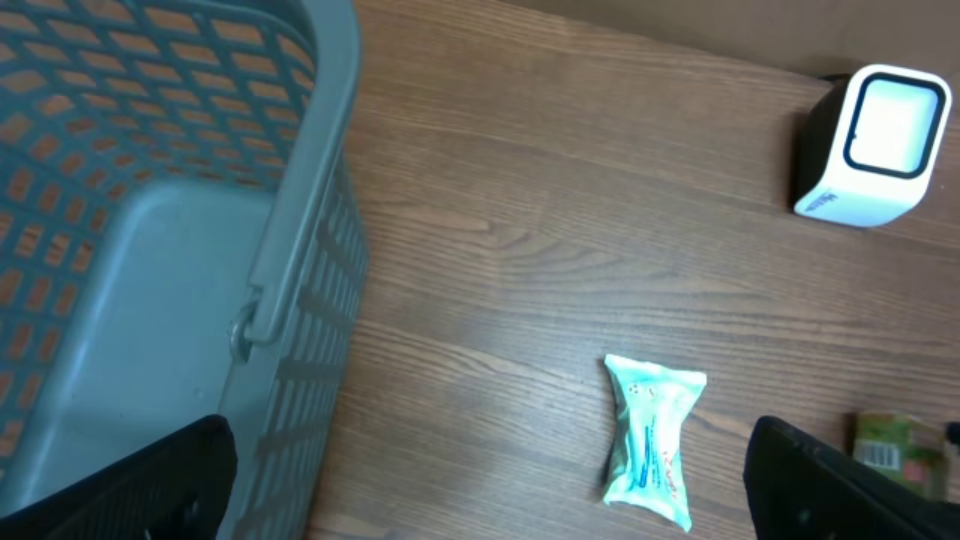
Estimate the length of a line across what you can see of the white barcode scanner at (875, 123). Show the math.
Actual size ≈ 14.0 cm
Endpoints: (850, 224), (889, 67)
Apparent size = √((889 − 850)² + (224 − 67)²) = 162 px
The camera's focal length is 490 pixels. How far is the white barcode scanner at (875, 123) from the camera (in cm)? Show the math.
Distance = focal length × actual size ÷ apparent size = 490 × 14.0 ÷ 162 = 42.3 cm
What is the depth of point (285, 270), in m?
0.173
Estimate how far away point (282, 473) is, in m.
0.279
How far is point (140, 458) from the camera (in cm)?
7.4
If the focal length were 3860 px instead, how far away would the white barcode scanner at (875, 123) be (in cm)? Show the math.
Distance = focal length × actual size ÷ apparent size = 3860 × 14.0 ÷ 162 = 333.6 cm
